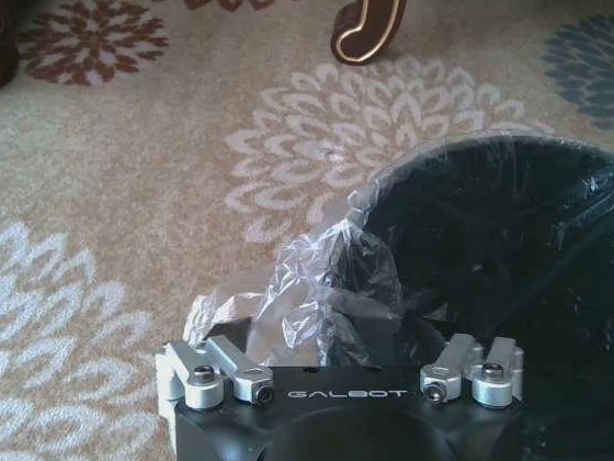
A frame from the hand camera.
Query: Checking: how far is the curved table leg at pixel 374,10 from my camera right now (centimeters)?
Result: 59.0 centimeters
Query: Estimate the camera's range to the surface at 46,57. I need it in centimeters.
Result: 63.4 centimeters
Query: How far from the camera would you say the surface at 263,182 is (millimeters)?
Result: 529 millimeters
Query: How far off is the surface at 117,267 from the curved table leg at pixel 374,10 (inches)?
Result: 18.4 inches
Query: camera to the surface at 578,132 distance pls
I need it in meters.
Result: 0.607 meters
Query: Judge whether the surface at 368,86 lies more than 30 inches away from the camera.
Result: no
